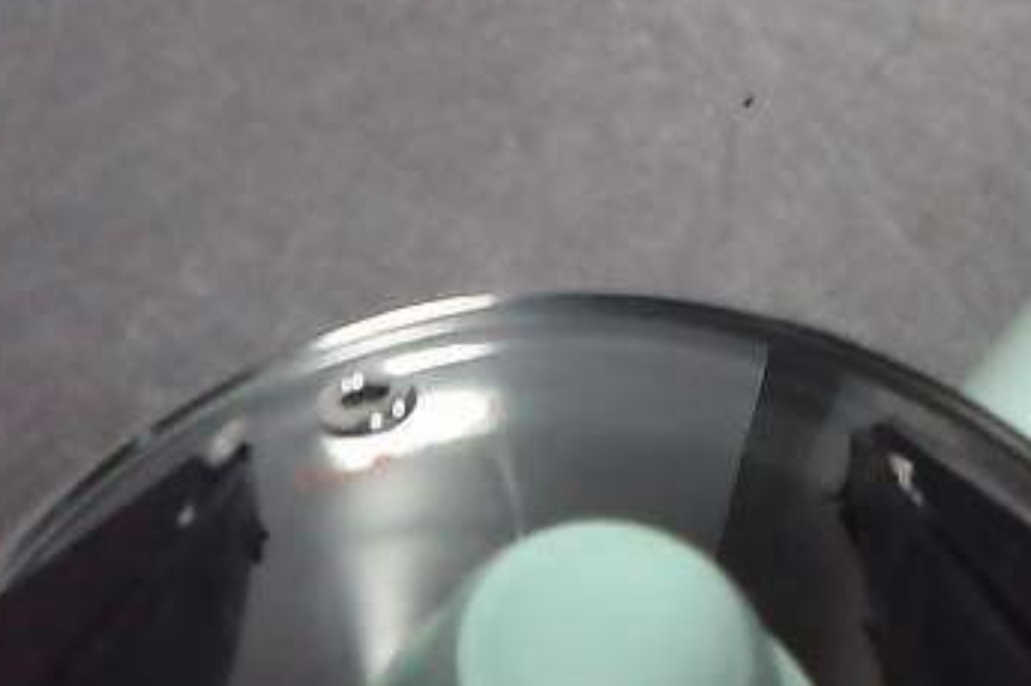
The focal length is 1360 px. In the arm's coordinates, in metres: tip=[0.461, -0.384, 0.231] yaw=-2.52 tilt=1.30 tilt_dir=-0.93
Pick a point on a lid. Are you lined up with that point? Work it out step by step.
Lid: at (478, 432)
Going straight down, the gripper lands at: (569, 516)
Gap right in the picture ≈ -0.015 m
Gap up in the picture ≈ 0.051 m
Picture right, in the arm's axes = (cos(yaw), sin(yaw)) = (cos(-2.52), sin(-2.52)) = (-0.813, -0.582)
Picture up, in the arm's axes = (-sin(yaw), cos(yaw)) = (0.582, -0.813)
Move = gap right × picture right + gap up × picture up = -0.015 × (-0.813, -0.582) + 0.051 × (0.582, -0.813) = (0.042, -0.033) m
New position = tip + move = (0.461, -0.384) + (0.042, -0.033) = (0.503, -0.417) m
Distance to move = √(0.042² + (-0.033)²) = 0.053 m
Lined up (within 0.02 m)? 0.053 ≥ 0.02, so no
